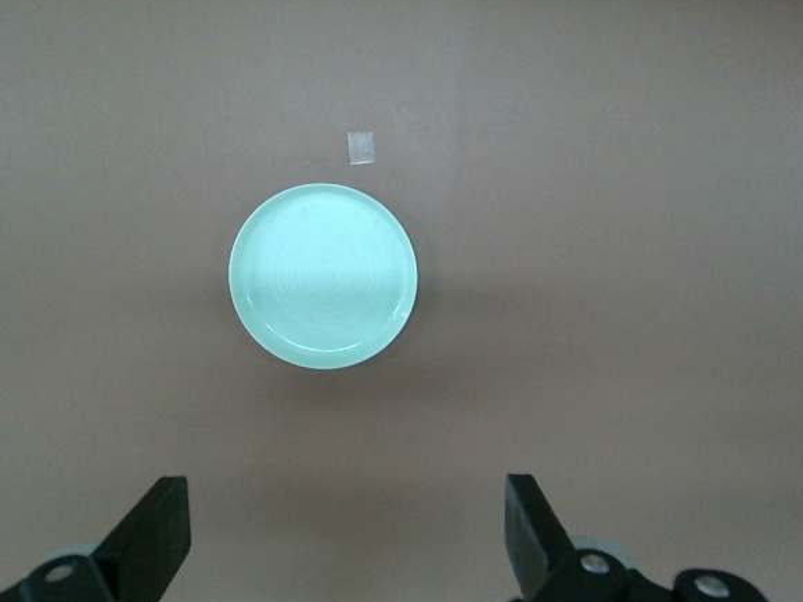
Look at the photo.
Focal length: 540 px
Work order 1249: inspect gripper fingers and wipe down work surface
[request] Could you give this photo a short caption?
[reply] Mint plate between gripper fingers
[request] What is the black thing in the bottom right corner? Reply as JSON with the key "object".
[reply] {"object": "gripper finger"}
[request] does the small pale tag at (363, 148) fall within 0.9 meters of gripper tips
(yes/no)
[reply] yes
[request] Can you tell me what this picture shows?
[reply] A round pale turquoise plate sits on a plain grey-brown surface near a small pale square, with two black gripper fingers reaching in from the bottom.
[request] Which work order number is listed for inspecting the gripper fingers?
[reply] 1249
